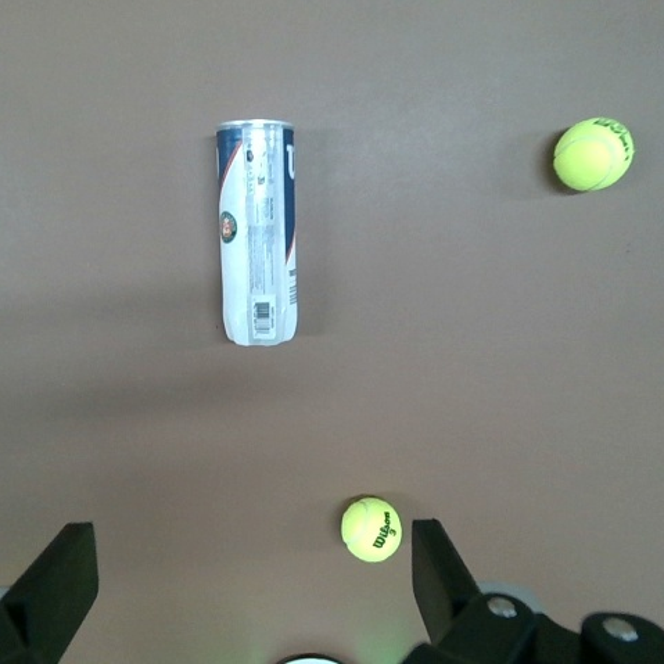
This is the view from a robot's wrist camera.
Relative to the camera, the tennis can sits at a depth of 0.495 m.
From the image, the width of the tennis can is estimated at 0.074 m.
